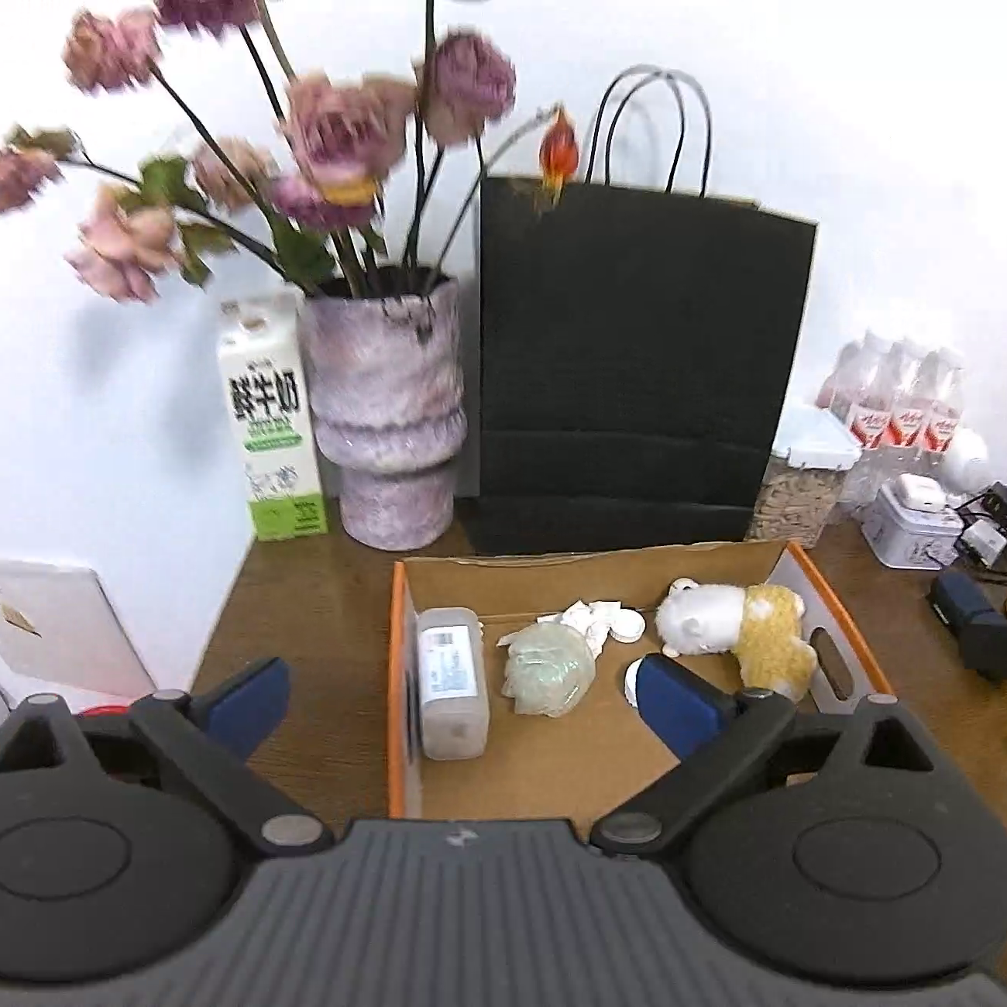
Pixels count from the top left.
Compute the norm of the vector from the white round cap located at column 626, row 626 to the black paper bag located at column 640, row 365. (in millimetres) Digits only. 203
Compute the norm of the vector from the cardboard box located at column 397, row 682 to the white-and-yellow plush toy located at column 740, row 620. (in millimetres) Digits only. 257
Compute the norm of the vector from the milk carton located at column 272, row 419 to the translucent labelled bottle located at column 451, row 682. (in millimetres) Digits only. 279
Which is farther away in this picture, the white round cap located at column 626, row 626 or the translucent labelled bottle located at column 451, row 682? white round cap
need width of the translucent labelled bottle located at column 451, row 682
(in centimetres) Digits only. 4.1
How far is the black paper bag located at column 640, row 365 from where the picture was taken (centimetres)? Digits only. 42.0
